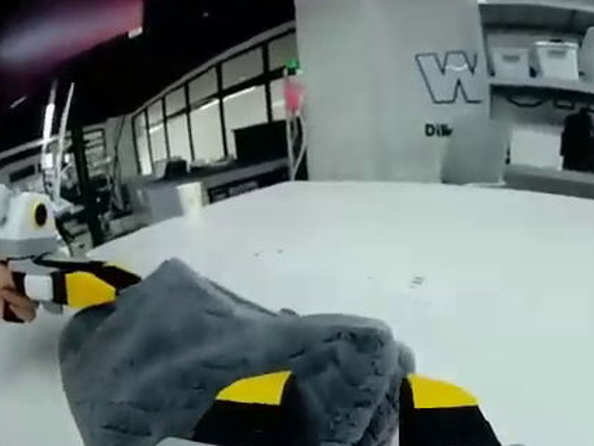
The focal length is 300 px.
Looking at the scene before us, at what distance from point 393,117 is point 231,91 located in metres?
2.608

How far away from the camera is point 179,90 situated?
15.402 ft

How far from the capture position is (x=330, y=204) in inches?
27.06

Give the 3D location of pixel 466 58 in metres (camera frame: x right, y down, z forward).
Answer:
(1.285, -1.354, 1.814)

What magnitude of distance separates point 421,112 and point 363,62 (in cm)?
66.3

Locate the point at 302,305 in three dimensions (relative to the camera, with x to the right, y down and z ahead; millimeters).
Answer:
(5, 80, 283)

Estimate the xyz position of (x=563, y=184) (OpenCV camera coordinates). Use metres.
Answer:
(1.944, -0.335, 1.528)

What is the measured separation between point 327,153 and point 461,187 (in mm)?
1939

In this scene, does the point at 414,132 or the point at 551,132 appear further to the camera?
the point at 414,132

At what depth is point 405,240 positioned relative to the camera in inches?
16.04

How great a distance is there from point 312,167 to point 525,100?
6.374 feet

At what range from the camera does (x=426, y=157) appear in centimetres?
227.5

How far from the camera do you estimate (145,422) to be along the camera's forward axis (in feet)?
0.346

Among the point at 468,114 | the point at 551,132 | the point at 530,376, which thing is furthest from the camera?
the point at 468,114

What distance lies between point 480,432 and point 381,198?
0.664 m

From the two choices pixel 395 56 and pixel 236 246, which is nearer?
pixel 236 246

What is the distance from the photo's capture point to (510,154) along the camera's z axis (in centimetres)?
154.5

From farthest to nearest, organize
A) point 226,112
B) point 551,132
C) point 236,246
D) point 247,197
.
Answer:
point 226,112 > point 551,132 > point 247,197 > point 236,246

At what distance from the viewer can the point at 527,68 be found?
1253 millimetres

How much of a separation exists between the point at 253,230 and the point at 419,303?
1.205ft

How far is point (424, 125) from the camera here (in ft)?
7.225

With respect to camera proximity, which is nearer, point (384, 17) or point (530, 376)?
point (530, 376)

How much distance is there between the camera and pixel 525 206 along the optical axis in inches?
19.26
